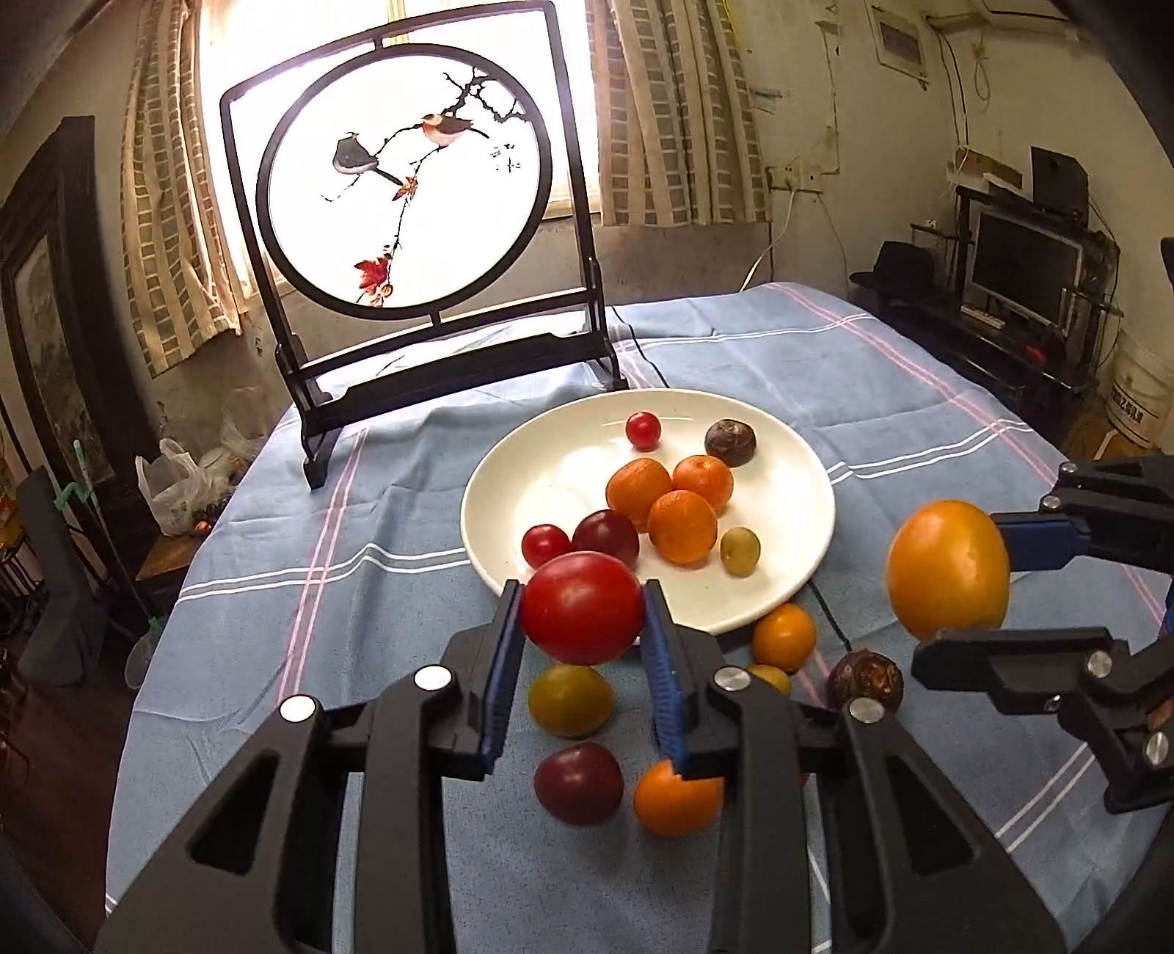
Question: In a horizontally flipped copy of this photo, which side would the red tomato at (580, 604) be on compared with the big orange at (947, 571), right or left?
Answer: Right.

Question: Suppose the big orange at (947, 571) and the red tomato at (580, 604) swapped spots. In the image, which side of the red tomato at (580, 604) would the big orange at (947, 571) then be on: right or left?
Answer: Left.

